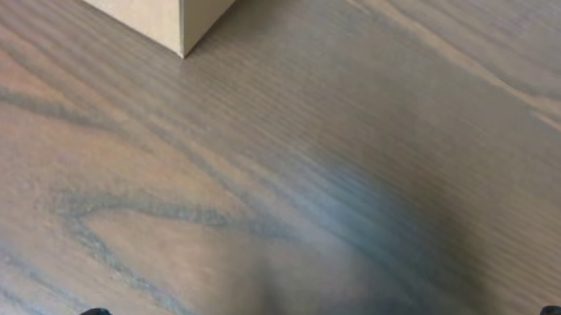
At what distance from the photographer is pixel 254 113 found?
259mm

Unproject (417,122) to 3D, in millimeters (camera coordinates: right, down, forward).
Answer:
(91, -23, 279)

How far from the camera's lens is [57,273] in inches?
7.89

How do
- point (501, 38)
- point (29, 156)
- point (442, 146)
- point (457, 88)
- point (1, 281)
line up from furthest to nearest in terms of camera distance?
1. point (501, 38)
2. point (457, 88)
3. point (442, 146)
4. point (29, 156)
5. point (1, 281)

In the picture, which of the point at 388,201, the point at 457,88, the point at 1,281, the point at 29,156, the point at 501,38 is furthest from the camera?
the point at 501,38

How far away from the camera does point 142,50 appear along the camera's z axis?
0.264 meters

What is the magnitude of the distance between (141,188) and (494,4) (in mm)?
316

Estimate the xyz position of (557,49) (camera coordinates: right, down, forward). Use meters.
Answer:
(0.233, -0.092, 0.342)

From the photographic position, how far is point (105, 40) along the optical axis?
0.862ft

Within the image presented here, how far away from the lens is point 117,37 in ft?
0.869

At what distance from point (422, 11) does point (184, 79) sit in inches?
7.57

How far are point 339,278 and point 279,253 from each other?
0.035m

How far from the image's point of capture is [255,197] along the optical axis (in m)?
0.234

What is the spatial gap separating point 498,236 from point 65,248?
0.786 ft

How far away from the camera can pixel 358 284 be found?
0.728ft

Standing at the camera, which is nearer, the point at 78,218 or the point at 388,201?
the point at 78,218

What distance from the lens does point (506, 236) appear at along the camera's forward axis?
0.824 feet

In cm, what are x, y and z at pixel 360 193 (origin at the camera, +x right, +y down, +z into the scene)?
(4.7, 2.1, 24.7)

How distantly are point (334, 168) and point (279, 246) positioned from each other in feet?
0.192

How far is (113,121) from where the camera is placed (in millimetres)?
240

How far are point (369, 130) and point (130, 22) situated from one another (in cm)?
15.6

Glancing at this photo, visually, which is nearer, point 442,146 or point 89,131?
point 89,131

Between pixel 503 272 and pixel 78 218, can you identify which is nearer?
pixel 78 218
